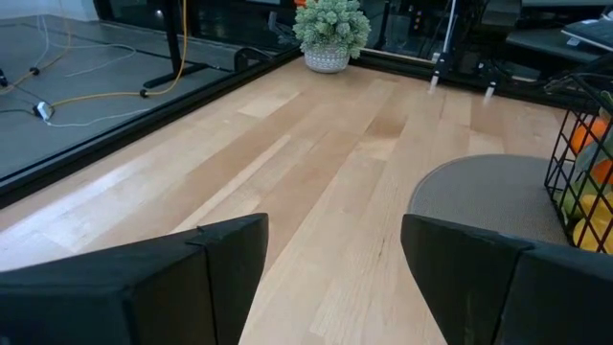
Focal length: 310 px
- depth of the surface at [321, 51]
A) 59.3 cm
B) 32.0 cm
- A)
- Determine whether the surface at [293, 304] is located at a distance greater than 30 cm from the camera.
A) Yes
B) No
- B)
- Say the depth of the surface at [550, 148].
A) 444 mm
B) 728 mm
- A)
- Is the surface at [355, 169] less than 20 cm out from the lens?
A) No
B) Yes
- A)
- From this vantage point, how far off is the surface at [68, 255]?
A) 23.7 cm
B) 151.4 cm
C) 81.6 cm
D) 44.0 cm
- A)
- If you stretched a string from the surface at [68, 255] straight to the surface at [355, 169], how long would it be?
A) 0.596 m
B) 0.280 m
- B)
